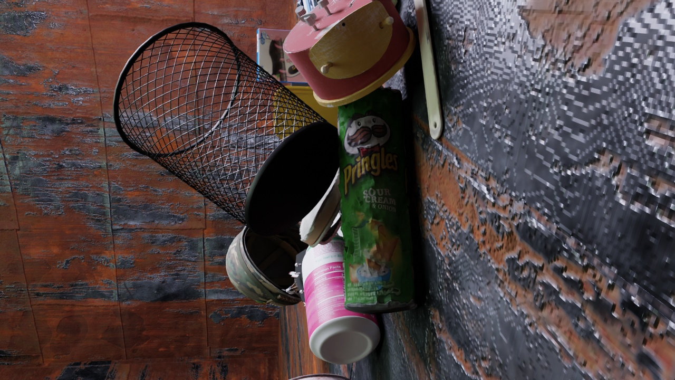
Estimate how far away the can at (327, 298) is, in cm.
64.8
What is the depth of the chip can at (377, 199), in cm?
48.6
